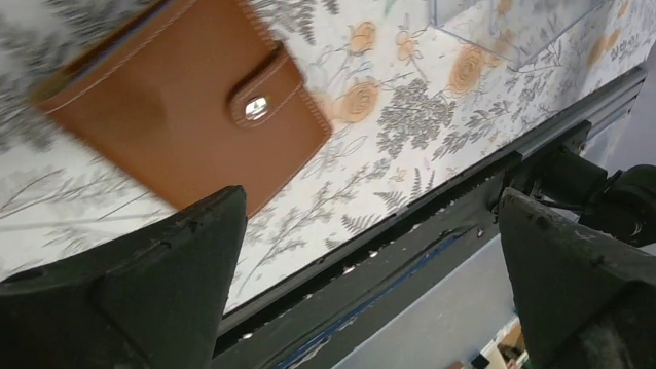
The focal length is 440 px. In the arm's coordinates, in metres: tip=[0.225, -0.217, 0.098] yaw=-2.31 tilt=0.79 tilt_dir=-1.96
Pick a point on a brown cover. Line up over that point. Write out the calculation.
Brown cover: at (152, 103)
Going straight down, the gripper lands at: (261, 116)
Error right in the picture ~ -0.039 m
Error up in the picture ~ 0.022 m
Picture right, in the arm's axes = (cos(yaw), sin(yaw)) = (cos(-2.31), sin(-2.31)) = (-0.674, -0.739)
Picture up, in the arm's axes = (-sin(yaw), cos(yaw)) = (0.739, -0.674)
Move = error right * picture right + error up * picture up = -0.039 * (-0.674, -0.739) + 0.022 * (0.739, -0.674) = (0.043, 0.014) m
New position = tip + move = (0.225, -0.217) + (0.043, 0.014) = (0.268, -0.203) m
Length of the move = sqrt(0.043**2 + 0.014**2) = 0.045 m
Lined up before moving (within 0.02 m)? 0.045 >= 0.02, so no
